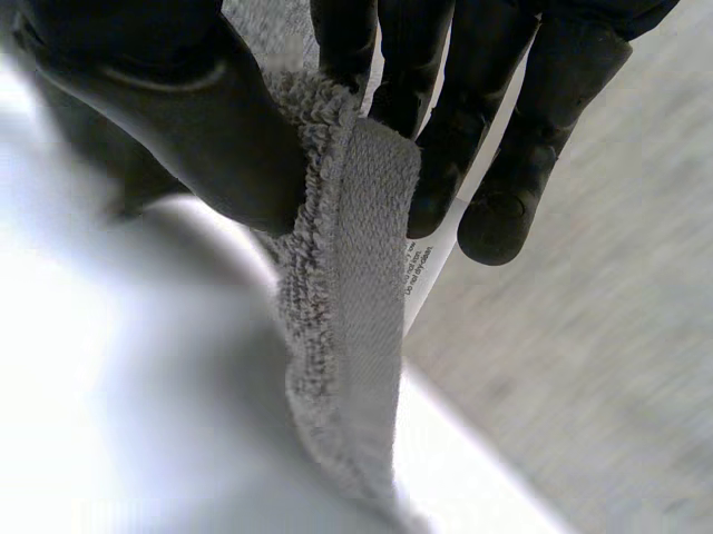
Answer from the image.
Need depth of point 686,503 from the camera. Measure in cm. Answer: 45.2 cm
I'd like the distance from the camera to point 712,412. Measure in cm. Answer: 44.7 cm
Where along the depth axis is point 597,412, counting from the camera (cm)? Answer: 49.8 cm
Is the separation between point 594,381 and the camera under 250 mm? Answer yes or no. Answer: no
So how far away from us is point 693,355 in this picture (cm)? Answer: 45.8 cm
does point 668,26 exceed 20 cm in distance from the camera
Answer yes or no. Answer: yes
